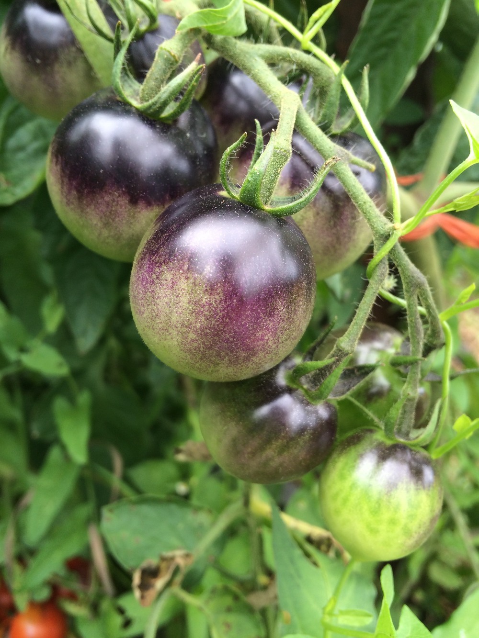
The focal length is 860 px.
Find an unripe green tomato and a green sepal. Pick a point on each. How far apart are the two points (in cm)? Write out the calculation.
Unripe green tomato: at (379, 496), depth ≈ 21.8 cm
Green sepal: at (302, 195), depth ≈ 20.4 cm
Offset across the image ≈ 7.7 cm
Depth offset = 21.8 − 20.4 = 1.4 cm
Total distance = √(offset across the image² + depth offset²) = √(7.7² + 1.4²) = 7.8 cm
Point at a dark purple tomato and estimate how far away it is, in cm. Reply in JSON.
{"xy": [222, 287], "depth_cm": 18.8}
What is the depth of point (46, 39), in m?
0.247
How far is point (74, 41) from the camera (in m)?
0.248
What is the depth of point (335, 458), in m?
0.230
